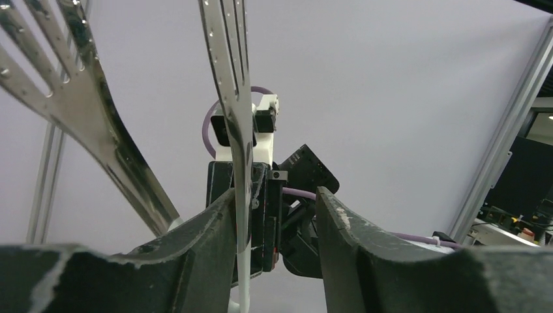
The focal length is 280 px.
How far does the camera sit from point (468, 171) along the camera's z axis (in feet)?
2.242

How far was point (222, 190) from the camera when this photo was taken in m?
0.256

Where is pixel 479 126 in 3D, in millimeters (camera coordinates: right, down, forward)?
(471, -75, 663)

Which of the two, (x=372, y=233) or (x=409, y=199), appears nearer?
(x=372, y=233)

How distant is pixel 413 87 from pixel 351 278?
67.8 centimetres

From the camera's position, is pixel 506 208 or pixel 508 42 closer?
pixel 508 42

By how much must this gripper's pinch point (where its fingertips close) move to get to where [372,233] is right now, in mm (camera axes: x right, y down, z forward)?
(30, 5, -64)

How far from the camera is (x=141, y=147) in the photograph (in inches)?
27.57

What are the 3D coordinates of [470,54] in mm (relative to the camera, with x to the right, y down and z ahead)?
(429, -234, 632)

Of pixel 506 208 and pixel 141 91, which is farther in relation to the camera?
pixel 506 208

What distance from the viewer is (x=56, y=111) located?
90mm

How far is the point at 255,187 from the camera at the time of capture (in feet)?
0.819

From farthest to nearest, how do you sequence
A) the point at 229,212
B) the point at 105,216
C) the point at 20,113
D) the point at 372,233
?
the point at 105,216, the point at 20,113, the point at 229,212, the point at 372,233

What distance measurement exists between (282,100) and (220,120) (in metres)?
0.414

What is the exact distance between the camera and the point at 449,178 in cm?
68.7

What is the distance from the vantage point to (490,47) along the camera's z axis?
62.8cm

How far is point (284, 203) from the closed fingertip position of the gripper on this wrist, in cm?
20.0

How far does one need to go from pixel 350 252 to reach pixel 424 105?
2.229 ft

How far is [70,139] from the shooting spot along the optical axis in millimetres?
701

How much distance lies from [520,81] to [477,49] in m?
0.126

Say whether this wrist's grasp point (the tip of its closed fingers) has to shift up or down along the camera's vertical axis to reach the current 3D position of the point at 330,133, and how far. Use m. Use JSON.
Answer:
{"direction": "up", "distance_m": 0.076}

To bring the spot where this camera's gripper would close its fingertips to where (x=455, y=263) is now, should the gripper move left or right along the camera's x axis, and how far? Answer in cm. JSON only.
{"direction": "right", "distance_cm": 2.3}

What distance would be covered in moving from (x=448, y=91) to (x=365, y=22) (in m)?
0.251

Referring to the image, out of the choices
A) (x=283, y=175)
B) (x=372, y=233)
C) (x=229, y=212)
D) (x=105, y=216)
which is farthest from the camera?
(x=105, y=216)

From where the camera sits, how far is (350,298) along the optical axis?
0.068 m

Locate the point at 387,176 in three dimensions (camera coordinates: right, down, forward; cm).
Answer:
(26.1, 4.6, 68.9)
